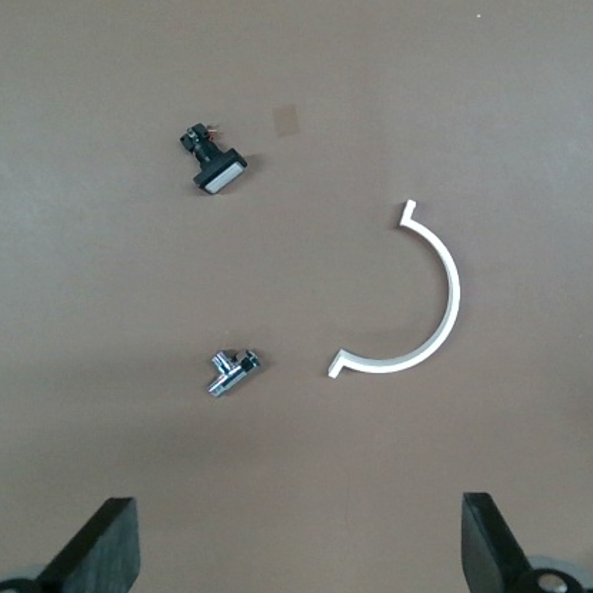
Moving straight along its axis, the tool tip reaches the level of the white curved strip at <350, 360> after forty centimetres.
